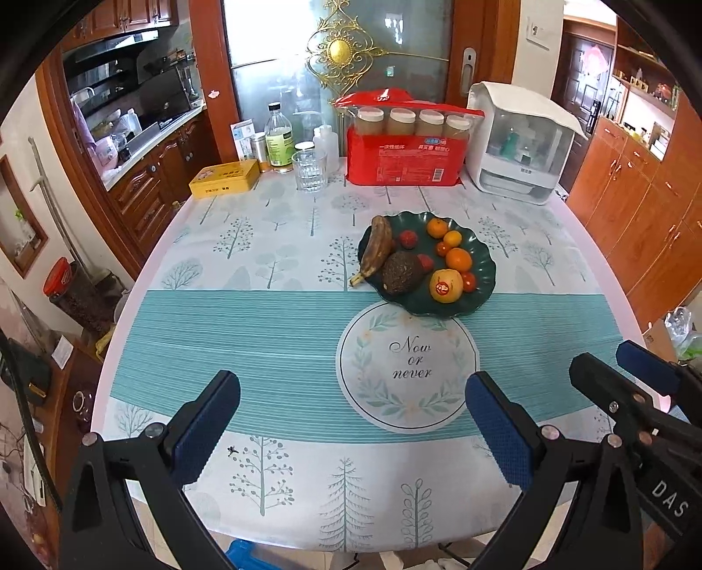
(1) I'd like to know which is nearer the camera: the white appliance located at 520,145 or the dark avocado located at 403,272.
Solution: dark avocado
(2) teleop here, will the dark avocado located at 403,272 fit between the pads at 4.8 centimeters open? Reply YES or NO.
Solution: NO.
